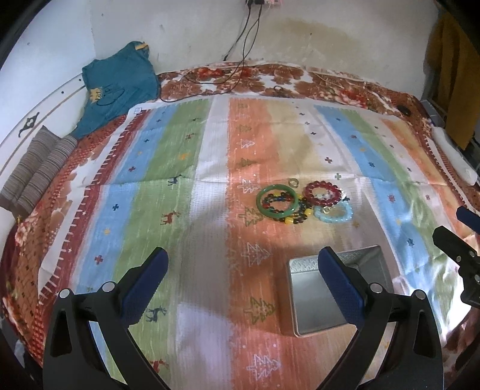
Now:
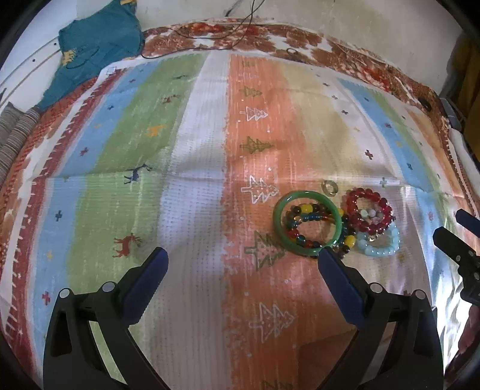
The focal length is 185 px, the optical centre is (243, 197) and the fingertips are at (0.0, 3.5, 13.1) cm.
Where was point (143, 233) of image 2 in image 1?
[181, 209]
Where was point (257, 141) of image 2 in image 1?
[247, 160]
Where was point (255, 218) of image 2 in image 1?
[245, 200]
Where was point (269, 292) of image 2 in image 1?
[253, 238]
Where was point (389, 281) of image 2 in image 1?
[346, 239]
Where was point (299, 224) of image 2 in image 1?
[271, 202]
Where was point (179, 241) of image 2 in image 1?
[202, 212]
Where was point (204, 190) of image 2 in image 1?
[215, 187]
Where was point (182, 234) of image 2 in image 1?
[204, 209]
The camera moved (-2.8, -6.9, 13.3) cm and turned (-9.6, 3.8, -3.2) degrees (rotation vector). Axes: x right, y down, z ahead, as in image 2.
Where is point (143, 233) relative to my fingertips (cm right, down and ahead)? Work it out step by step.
In image 1: (181, 209)
Lens distortion: too large to triangulate
Estimated depth ≈ 15.4 cm
Right of the camera ≈ -9.4 cm
Down from the camera ≈ 3.4 cm
Offset = (right, down, depth) − fingertips = (-9.4, 3.4, 15.4) − (0.0, 3.5, 13.1) = (-9.4, -0.1, 2.3) cm
Between the fingers? no
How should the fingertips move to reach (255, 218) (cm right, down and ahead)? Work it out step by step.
In image 1: (245, 200)
Lens distortion: small
Corrected for the turn = (245, 200) rotated by (9.6, -3.8, 3.2) degrees = (233, 169)
Parallax in y = 169 − 218 = -49 px
Pixels from centre = 169 − 197 = -28 px
Depth = (focal length × move down − pixels from centre × move ahead) ÷ parallax = (185 × (-6.9) − (-28) × 13.3) ÷ (-49) = (-1276.5 − (-372.4)) ÷ (-49) = -904.1 ÷ (-49) = 18.5 cm
Right of the camera = (x − centre x) × depth ÷ focal length = (255 − 243) × 18.5 ÷ 185 = 1.2 cm
Down from the camera = (y − centre y) × depth ÷ focal length = (218 − 197) × 18.5 ÷ 185 = 2.1 cm
Offset = (right, down, depth) − fingertips = (1.2, 2.1, 18.5) − (0.0, 3.5, 13.1) = (1.2, -1.4, 5.4) cm
Between the fingers? no
